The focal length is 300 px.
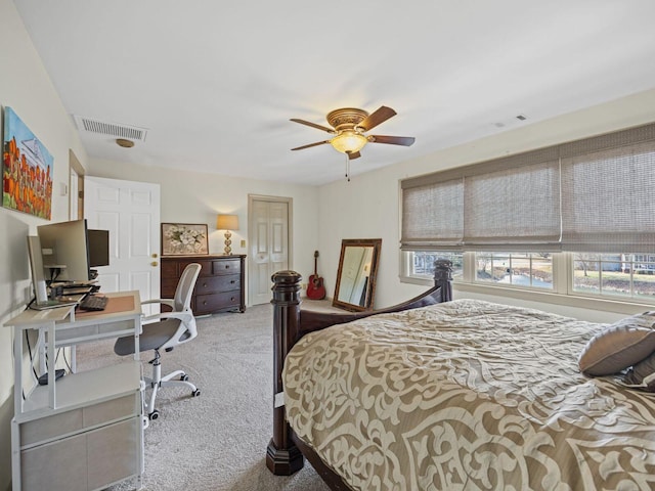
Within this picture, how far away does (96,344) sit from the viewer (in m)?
3.55

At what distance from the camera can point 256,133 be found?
3270mm

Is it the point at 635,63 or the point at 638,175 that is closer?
the point at 635,63

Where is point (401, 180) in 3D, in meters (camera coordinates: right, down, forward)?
(1.09, -0.95, 4.45)

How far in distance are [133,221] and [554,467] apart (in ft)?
15.5

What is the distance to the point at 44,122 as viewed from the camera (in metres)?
2.06

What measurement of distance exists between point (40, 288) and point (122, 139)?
7.91ft

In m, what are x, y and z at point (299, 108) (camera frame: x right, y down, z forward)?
(-0.25, -1.19, 2.65)

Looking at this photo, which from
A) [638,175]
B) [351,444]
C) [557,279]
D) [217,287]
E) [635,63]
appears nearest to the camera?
[351,444]

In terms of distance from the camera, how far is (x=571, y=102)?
2.56 m

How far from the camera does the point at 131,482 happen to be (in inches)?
60.9

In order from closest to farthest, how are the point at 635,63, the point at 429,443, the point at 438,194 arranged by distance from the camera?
the point at 429,443, the point at 635,63, the point at 438,194

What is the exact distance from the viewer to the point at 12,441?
4.01ft

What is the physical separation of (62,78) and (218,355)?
2.70 m

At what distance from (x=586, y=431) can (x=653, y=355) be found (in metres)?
0.49

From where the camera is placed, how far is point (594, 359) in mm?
1057

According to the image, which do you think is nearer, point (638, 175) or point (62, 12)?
point (62, 12)

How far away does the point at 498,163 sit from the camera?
129 inches

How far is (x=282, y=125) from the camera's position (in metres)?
3.04

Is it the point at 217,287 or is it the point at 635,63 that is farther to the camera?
the point at 217,287

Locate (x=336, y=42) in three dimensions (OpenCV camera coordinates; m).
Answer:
(0.05, -1.21, 1.81)

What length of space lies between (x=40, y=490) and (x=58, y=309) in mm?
762

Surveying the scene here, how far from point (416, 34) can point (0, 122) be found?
2124 millimetres
